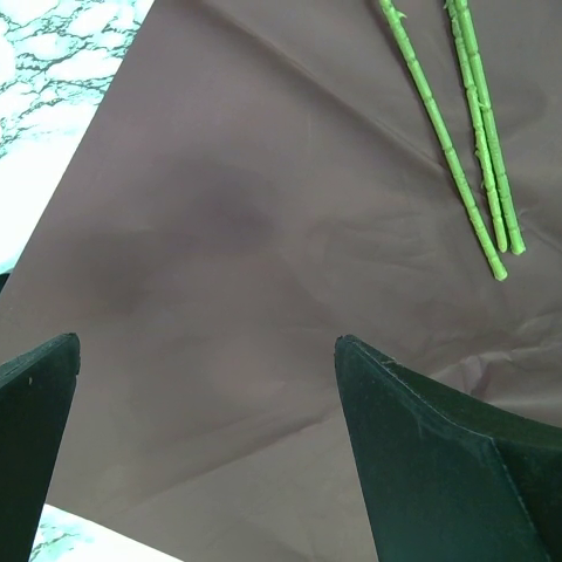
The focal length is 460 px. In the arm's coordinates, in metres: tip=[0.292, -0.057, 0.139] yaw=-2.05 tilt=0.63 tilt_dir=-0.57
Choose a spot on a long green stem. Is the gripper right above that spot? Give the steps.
Long green stem: at (438, 125)
Going straight down, the gripper lands at: (200, 266)
Offset right in the image ≈ 0.133 m
Offset up in the image ≈ 0.078 m
Image right, in the arm's axes = (cos(yaw), sin(yaw)) = (cos(-2.05), sin(-2.05)) = (-0.461, -0.887)
Image up, in the arm's axes = (-sin(yaw), cos(yaw)) = (0.887, -0.461)
Move = offset right × image right + offset up × image up = 0.133 × (-0.461, -0.887) + 0.078 × (0.887, -0.461) = (0.008, -0.154) m
New position = tip + move = (0.292, -0.057) + (0.008, -0.154) = (0.300, -0.211) m
Distance to move = √(0.008² + (-0.154)²) = 0.154 m
Lined up (within 0.02 m)? 0.154 ≥ 0.02, so no
